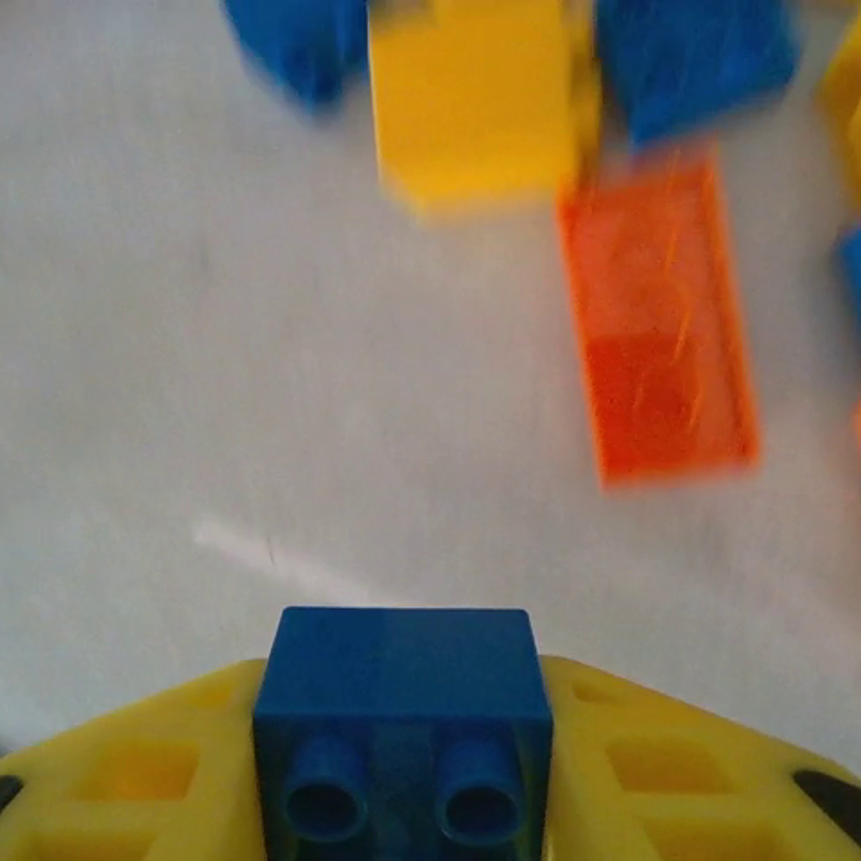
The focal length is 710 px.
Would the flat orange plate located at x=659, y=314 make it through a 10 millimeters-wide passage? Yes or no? no
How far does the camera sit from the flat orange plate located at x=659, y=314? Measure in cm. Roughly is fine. around 15 centimeters
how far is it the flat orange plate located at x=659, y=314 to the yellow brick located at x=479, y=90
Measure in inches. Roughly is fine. around 2 inches
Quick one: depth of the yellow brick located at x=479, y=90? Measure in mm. around 134 millimeters
